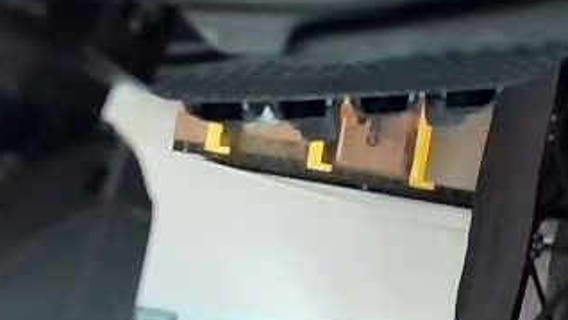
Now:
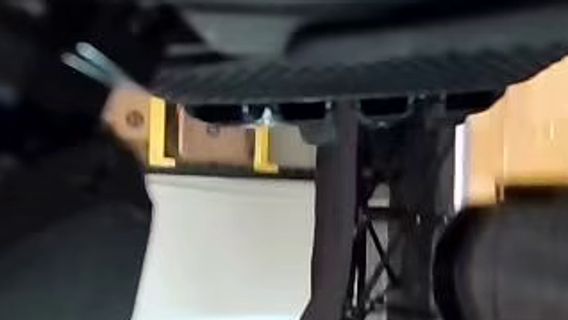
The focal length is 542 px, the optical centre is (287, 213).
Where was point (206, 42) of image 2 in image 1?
on the gripper
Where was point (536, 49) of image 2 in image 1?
on the gripper
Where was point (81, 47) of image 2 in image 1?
on the gripper
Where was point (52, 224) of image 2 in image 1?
on the gripper
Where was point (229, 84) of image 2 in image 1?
on the gripper
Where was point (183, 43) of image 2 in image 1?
on the gripper
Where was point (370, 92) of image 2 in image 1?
on the gripper
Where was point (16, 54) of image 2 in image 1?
on the gripper
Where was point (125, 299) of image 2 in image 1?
on the gripper
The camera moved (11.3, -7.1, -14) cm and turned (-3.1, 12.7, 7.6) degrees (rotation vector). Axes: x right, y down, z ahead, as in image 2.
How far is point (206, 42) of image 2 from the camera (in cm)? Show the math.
In image 1: it moves with the camera, so can't triangulate
Depth by eye ≈ 6.2 cm
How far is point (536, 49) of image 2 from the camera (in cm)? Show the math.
In image 1: it moves with the camera, so can't triangulate
Depth by eye ≈ 6.2 cm
